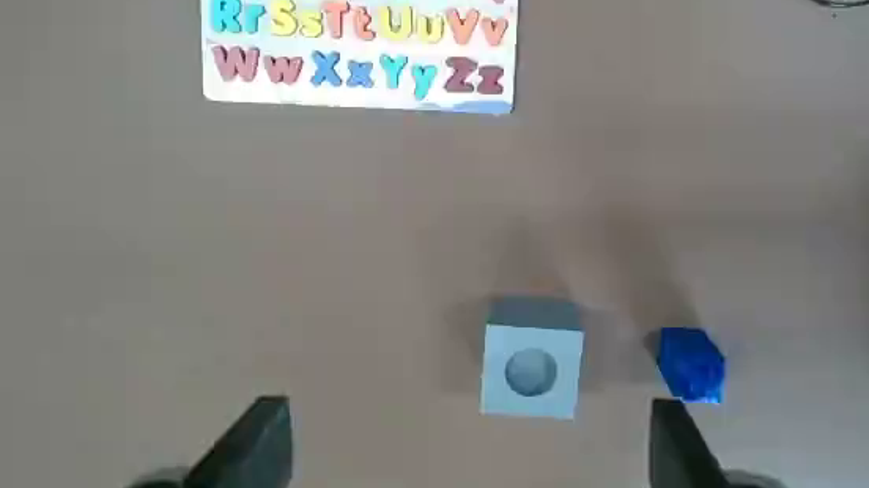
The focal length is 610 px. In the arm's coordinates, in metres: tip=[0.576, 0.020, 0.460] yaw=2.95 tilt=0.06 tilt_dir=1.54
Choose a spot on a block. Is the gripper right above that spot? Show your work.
Block: at (532, 370)
Spot straight below the gripper: (501, 177)
Error right in the picture ≈ 0.029 m
Error up in the picture ≈ -0.178 m
Picture right, in the arm's axes = (cos(yaw), sin(yaw)) = (cos(2.95), sin(2.95)) = (-0.982, 0.190)
Picture up, in the arm's axes = (-sin(yaw), cos(yaw)) = (-0.190, -0.982)
Move = error right · picture right + error up · picture up = 0.029 · (-0.982, 0.190) + (-0.178) · (-0.190, -0.982) = (0.005, 0.180) m
New position = tip + move = (0.576, 0.020) + (0.005, 0.180) = (0.581, 0.200) m
Distance to move = √(0.005² + 0.180²) = 0.180 m
Lined up (within 0.02 m)? 0.180 ≥ 0.02, so no
